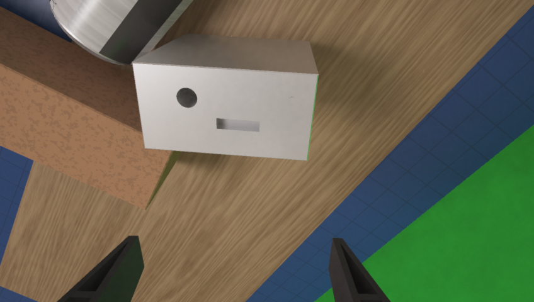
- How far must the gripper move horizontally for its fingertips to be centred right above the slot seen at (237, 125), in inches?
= 1.3
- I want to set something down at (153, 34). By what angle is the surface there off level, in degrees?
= 67
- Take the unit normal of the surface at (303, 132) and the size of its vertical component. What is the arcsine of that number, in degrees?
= 90
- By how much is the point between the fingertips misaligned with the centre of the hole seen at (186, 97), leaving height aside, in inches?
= 2.0
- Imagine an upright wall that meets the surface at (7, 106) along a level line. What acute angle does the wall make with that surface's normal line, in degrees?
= 0
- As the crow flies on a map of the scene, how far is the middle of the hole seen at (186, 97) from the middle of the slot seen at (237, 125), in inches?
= 1.0
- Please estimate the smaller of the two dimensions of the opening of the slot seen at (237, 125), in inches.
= 0.2
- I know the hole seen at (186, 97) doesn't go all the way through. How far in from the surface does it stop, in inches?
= 0.6
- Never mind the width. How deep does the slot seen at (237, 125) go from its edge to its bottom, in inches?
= 0.2
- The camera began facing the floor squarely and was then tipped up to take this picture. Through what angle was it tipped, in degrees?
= 28
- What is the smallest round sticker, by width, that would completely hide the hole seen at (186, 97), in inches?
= 0.4
